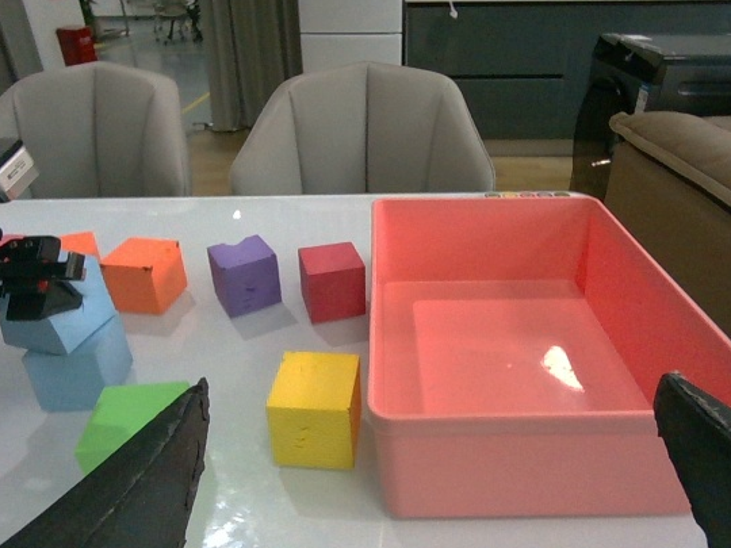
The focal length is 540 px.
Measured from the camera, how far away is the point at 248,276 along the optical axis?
1.864 ft

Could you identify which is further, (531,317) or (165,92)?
(165,92)

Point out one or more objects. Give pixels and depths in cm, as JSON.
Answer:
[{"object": "yellow cube", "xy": [314, 407], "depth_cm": 37.5}]

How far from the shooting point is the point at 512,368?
500 millimetres

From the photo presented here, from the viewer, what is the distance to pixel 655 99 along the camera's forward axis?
1.70 meters

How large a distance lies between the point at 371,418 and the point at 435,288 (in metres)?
0.32

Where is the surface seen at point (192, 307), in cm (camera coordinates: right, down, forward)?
(-19.3, 3.8, 60.4)

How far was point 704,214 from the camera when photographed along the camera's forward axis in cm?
122.5

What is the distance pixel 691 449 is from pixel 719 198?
131.4 cm

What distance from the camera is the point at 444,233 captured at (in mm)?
605

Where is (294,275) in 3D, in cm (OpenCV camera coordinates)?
(-8.7, 0.2, 66.2)

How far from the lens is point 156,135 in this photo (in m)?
1.02

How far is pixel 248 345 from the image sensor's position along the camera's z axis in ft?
1.78

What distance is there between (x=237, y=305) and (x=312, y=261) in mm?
95

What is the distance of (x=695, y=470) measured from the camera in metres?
0.09

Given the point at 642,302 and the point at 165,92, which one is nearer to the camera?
the point at 642,302

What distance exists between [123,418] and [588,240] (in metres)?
0.49

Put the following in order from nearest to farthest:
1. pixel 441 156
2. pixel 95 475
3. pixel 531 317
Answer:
pixel 95 475, pixel 531 317, pixel 441 156
